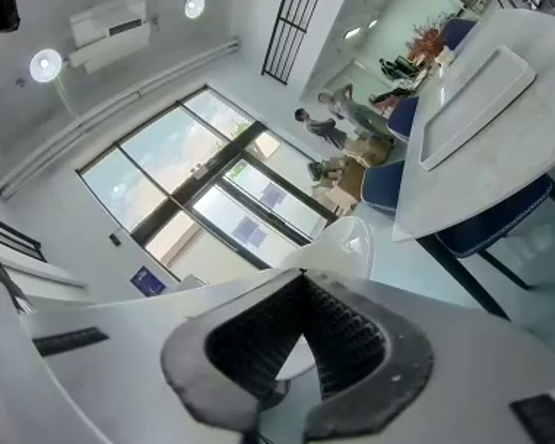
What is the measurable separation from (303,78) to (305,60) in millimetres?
461

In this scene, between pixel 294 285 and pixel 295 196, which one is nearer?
pixel 294 285

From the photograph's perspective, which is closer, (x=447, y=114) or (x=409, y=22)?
(x=447, y=114)

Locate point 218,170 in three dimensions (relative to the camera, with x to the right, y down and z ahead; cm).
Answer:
(-109.0, -90.8, 391.5)

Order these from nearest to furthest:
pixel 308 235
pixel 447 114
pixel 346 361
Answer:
pixel 346 361 → pixel 447 114 → pixel 308 235

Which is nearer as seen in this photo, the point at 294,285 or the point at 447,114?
the point at 294,285

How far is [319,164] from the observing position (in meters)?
3.822

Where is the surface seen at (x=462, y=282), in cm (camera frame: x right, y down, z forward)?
(50.7, 20.2, 51.6)

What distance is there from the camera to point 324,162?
378.4cm

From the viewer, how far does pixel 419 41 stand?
697 mm

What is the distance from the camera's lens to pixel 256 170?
162.27 inches

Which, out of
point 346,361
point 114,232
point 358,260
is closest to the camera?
point 346,361

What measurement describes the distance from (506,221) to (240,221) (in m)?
3.570

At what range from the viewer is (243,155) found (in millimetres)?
4140

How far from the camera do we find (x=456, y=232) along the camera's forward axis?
1.988ft

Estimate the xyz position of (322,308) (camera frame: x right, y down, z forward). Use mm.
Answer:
(19, 40, 99)

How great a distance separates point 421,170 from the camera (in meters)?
0.566

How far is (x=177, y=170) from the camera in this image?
148.20 inches

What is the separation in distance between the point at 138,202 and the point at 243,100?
2.941 metres

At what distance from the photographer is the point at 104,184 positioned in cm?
338.5

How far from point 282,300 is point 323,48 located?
5.145m

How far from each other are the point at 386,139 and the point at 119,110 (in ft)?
16.174

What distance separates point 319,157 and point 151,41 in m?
4.234
